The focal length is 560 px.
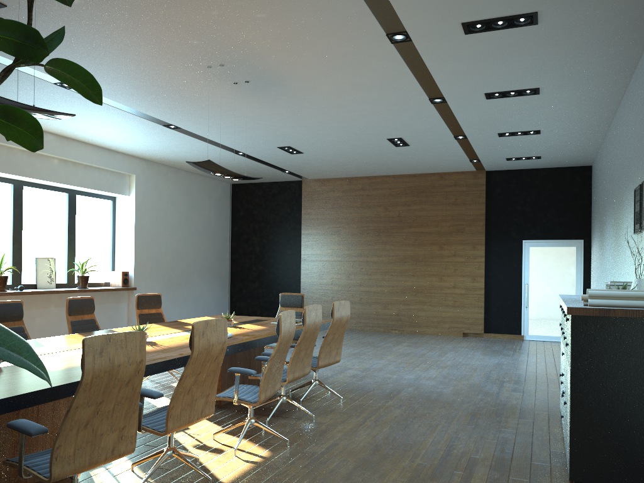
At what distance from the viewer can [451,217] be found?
12.6m

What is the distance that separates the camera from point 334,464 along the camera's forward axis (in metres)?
4.20

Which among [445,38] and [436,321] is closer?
[445,38]

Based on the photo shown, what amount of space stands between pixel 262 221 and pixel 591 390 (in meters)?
11.3

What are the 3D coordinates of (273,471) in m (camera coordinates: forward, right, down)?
(4.03, -0.35, 1.48)

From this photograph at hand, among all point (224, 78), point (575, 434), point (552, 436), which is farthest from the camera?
point (224, 78)

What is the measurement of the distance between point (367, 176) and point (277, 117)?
5.33m

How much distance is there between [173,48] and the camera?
571 cm

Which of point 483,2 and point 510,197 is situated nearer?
point 483,2

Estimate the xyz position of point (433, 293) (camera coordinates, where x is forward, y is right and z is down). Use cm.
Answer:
(1272, 253, 60)

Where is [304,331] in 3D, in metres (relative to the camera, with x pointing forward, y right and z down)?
(5.24, -0.17, 0.60)

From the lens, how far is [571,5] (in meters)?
4.68

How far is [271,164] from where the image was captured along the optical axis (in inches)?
473

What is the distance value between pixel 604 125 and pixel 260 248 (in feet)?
28.2

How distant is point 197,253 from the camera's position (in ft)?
44.1

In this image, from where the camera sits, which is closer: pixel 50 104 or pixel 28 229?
pixel 50 104

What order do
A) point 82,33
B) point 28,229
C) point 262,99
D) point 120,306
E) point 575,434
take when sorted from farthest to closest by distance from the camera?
point 120,306, point 28,229, point 262,99, point 82,33, point 575,434

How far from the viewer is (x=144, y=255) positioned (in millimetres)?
11661

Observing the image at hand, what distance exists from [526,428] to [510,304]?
7.33 meters

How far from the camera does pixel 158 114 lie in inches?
322

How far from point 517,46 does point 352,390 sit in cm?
421

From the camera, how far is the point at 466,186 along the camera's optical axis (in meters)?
12.5

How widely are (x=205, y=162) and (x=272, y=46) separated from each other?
53.8 inches
